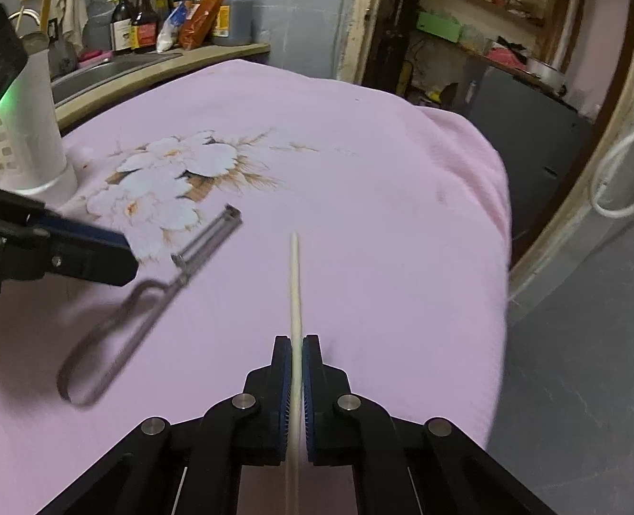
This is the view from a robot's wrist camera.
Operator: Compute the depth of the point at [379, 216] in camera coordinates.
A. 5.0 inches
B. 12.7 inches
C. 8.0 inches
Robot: C
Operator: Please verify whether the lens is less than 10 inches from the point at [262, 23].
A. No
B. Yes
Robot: A
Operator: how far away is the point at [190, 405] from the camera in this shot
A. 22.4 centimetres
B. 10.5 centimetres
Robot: B
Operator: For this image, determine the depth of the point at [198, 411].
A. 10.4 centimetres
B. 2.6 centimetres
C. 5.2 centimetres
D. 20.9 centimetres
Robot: A
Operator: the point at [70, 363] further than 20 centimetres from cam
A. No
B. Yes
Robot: A
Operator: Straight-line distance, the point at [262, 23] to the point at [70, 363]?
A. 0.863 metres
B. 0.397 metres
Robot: A
